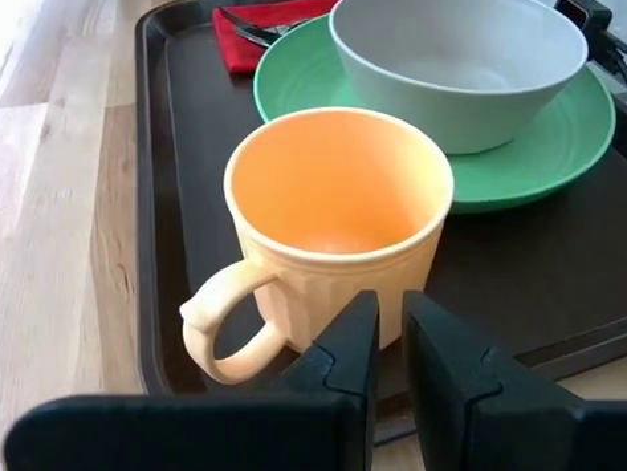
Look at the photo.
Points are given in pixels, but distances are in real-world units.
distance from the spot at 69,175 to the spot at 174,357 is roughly 17.9 centimeters
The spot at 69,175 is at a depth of 31.4 centimeters.
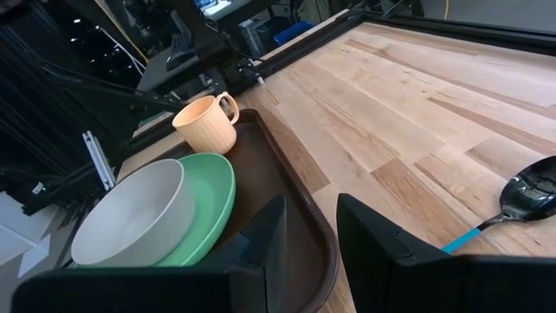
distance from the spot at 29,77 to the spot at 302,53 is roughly 62.2 centimeters
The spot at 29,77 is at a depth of 59.2 centimeters.
